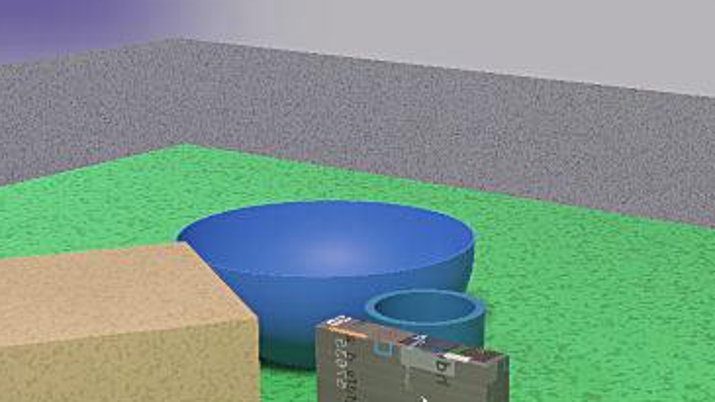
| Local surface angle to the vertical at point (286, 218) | 4° |
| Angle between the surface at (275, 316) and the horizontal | 74° |
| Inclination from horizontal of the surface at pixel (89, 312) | 0° |
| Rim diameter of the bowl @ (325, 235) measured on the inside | 16.1 cm |
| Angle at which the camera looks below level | 14° |
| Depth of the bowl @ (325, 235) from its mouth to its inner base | 5.5 cm |
